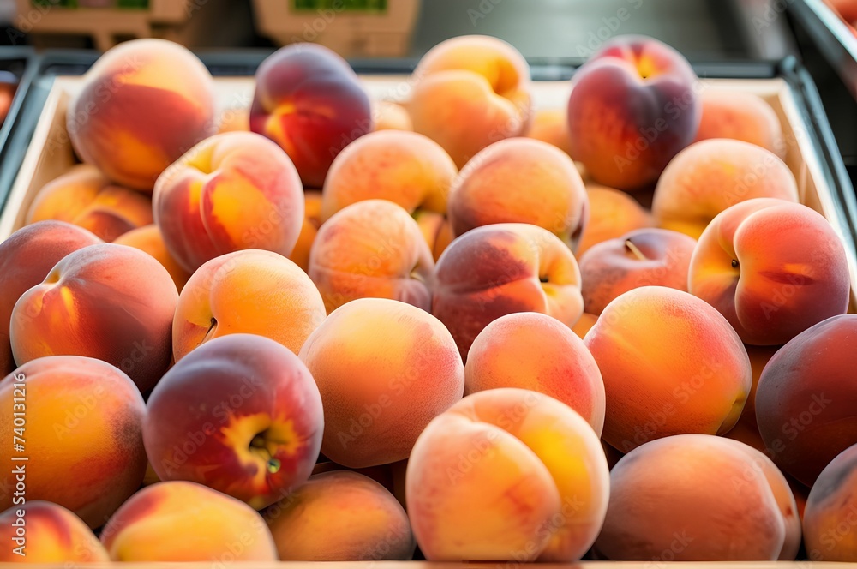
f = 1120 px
Which is at less depth: the ripe peach at (x=506, y=481) or the spot at pixel (x=615, y=342)? Reply in plain English. Answer: Depth-wise, of the ripe peach at (x=506, y=481) and the spot at pixel (x=615, y=342), the nearer is the ripe peach at (x=506, y=481).
Estimate the camera's range to the spot at pixel (x=445, y=368). Use cm. Reply in plain English. Answer: Measured from the camera, the spot at pixel (x=445, y=368) is 48.2 centimeters away.
Would you say the spot at pixel (x=536, y=436) sits under 90 centimeters away from the camera? Answer: Yes
